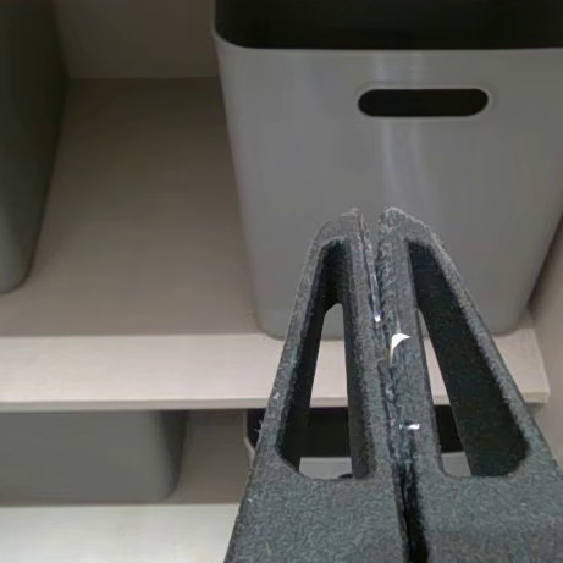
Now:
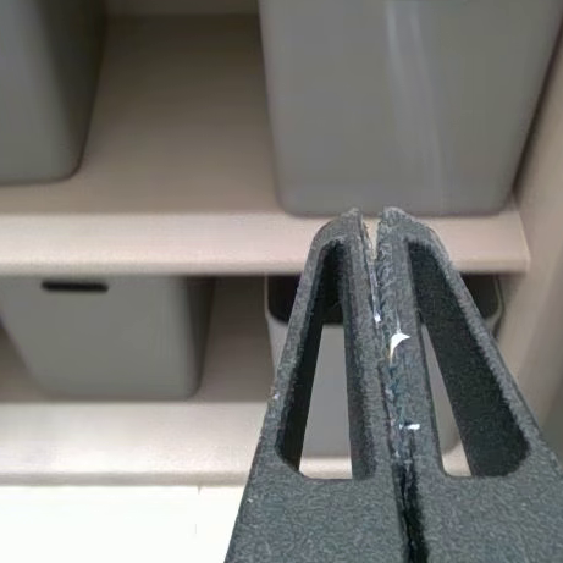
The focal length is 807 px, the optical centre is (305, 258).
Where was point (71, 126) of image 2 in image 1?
[15, 234]
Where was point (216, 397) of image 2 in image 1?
[195, 498]
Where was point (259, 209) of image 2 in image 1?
[235, 330]
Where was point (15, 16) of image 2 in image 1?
out of view
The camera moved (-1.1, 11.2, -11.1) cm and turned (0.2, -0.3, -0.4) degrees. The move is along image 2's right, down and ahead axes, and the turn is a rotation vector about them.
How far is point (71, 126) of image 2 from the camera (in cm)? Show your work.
Same point in image 1: (15, 234)
Lens distortion: small
With the camera's turn undone = (15, 234) rotated by (-0.2, 0.3, 0.4) degrees = (20, 235)
Parallax in y = 235 - 126 = 109 px
Pixels from centre = 235 - 258 = -23 px
Depth = (focal length · move down - pixels from centre · move ahead) / parallax = (807 · 11.2 - (-23) · (-11.1)) / 109 = (9038.4 - 255.3) / 109 = 8783.1 / 109 = 80.6 cm
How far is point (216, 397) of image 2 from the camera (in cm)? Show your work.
Same point in image 1: (195, 498)
Lens distortion: small
With the camera's turn undone = (195, 498) rotated by (-0.2, 0.3, 0.4) degrees = (198, 500)
Parallax in y = 500 - 397 = 103 px
Pixels from centre = 500 - 258 = 242 px
Depth = (focal length · move down - pixels from centre · move ahead) / parallax = (807 · 11.2 - 242 · (-11.1)) / 103 = (9038.4 - (-2686.2)) / 103 = 11724.6 / 103 = 113.8 cm
